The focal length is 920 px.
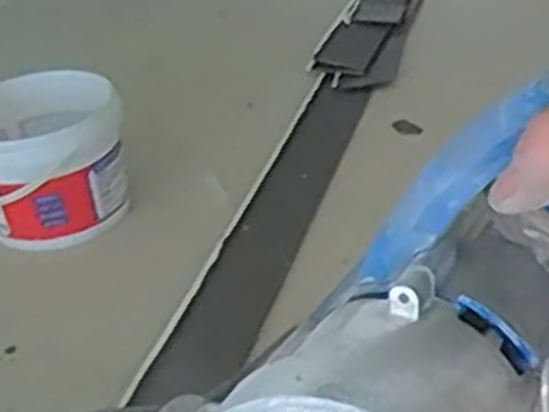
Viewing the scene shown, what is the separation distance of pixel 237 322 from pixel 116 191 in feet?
1.00

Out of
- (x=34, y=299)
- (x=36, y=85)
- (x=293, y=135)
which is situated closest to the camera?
(x=34, y=299)

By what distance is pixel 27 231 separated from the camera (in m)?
1.22

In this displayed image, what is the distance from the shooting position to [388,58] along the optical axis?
1656mm

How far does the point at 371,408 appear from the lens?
0.945 feet

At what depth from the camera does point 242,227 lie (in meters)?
1.23

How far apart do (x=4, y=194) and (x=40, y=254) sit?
0.421 ft

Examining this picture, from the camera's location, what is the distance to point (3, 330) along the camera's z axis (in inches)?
44.25

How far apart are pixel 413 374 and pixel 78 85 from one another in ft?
3.76

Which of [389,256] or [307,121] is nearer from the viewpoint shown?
[389,256]

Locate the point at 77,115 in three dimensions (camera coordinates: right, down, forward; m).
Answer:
(-0.300, -0.138, 1.403)

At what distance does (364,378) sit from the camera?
30.1 centimetres

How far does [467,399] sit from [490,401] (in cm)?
1.0

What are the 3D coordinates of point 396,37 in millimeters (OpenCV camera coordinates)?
(229, -315, 1726)

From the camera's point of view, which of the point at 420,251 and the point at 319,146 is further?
the point at 319,146

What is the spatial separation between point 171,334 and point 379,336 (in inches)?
29.38

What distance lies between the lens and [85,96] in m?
1.38

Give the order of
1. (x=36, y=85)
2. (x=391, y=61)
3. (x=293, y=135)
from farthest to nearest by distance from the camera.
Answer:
1. (x=391, y=61)
2. (x=293, y=135)
3. (x=36, y=85)

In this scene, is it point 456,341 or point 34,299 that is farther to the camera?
point 34,299

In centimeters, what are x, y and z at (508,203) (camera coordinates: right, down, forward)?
(7.4, -0.1, 28.9)

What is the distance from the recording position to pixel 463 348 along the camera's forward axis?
318 millimetres

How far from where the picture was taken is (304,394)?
0.30 meters

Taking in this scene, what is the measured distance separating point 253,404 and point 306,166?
107.2 cm
